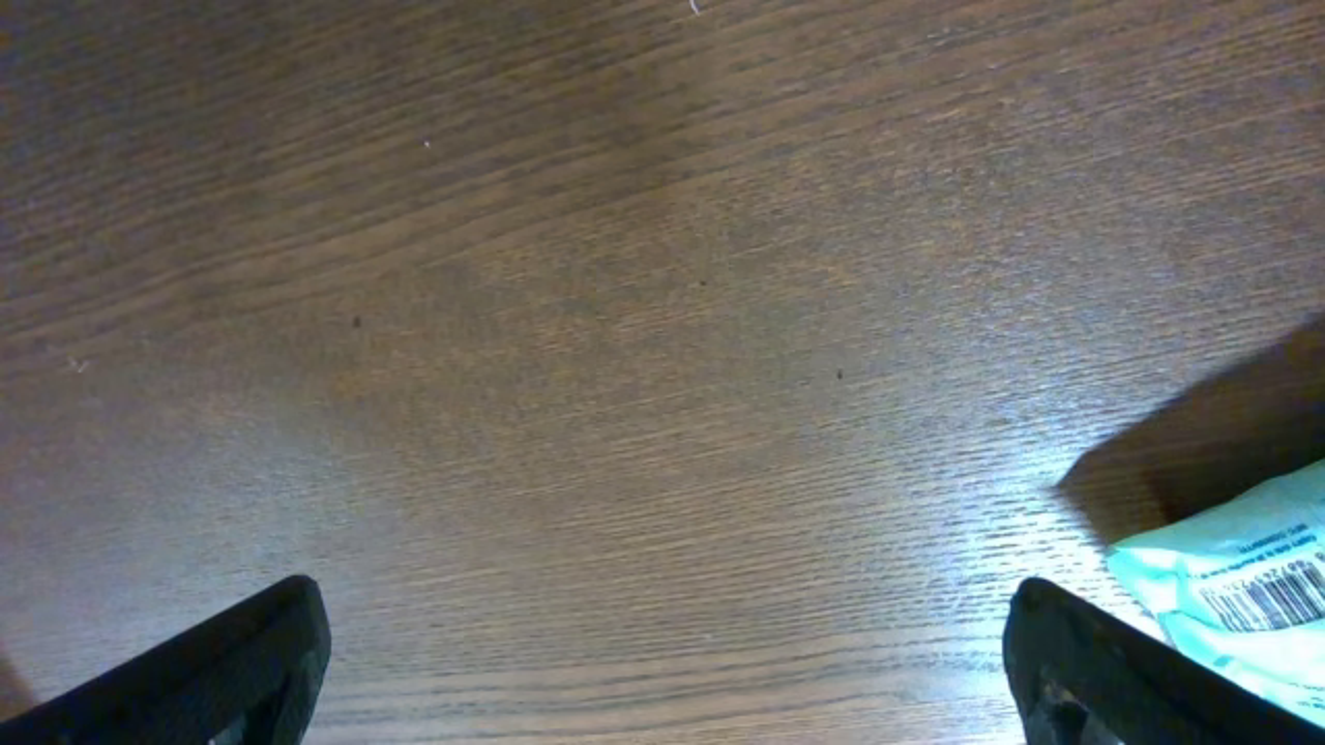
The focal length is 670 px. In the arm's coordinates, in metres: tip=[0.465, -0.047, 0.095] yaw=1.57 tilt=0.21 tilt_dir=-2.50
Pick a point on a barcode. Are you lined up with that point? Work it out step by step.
Barcode: at (1243, 570)
Spot straight below the gripper: (702, 400)
Offset right in the image ≈ 0.128 m
Offset up in the image ≈ -0.027 m
Image right, in the arm's axes = (cos(yaw), sin(yaw)) = (cos(1.57), sin(1.57)) = (0.001, 1.000)
Image up, in the arm's axes = (-sin(yaw), cos(yaw)) = (-1.000, 0.001)
Move = offset right × image right + offset up × image up = 0.128 × (0.001, 1.000) + (-0.027) × (-1.000, 0.001) = (0.027, 0.128) m
Goal = tip + move = (0.465, -0.047) + (0.027, 0.128) = (0.492, 0.081) m
Length of the move = √(0.027² + 0.128²) = 0.131 m
Lined up (within 0.02 m)? 0.131 ≥ 0.02, so no
